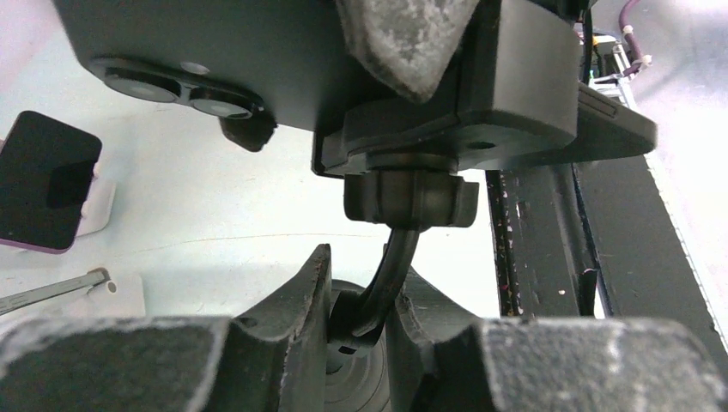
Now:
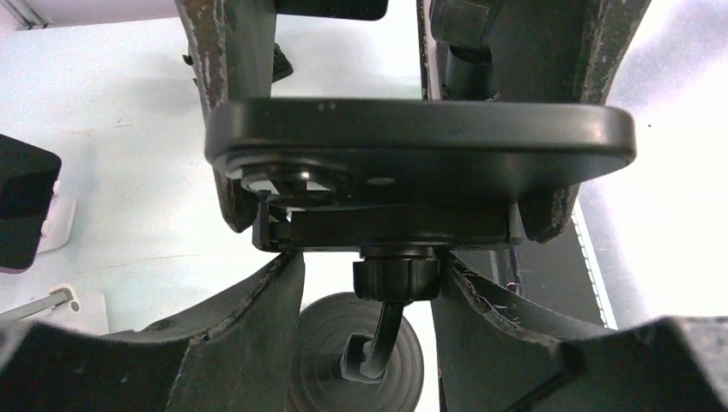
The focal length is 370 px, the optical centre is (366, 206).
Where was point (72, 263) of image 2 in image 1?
[111, 245]
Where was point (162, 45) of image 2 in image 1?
hidden
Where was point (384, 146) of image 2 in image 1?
moved
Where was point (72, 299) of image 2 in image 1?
[109, 280]
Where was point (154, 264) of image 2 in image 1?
[192, 247]
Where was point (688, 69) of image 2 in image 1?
out of view
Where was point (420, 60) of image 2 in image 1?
hidden
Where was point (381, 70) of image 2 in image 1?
hidden
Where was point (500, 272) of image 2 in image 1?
[576, 257]
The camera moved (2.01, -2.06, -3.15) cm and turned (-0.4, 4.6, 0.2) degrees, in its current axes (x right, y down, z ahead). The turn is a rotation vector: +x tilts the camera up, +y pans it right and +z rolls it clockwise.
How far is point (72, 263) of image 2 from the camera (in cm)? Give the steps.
Match in image 1: (111, 245)
Lens distortion: small
Without the rotation = (111, 245) rotated by (0.4, -4.6, -0.2) degrees = (65, 246)
Disparity in y = 246 − 263 = -17 px
Pixels from centre = 246 − 206 = 40 px
Depth = (focal length × move down − pixels from centre × move ahead) / disparity = (370 × (-2.06) − 40 × (-3.15)) / (-17) = (-762.2 − (-126)) / (-17) = -636.2 / (-17) = 37.4 cm
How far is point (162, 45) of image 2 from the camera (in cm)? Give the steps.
Match in image 1: hidden, so can't triangulate
Depth by eye ≈ 56.6 cm
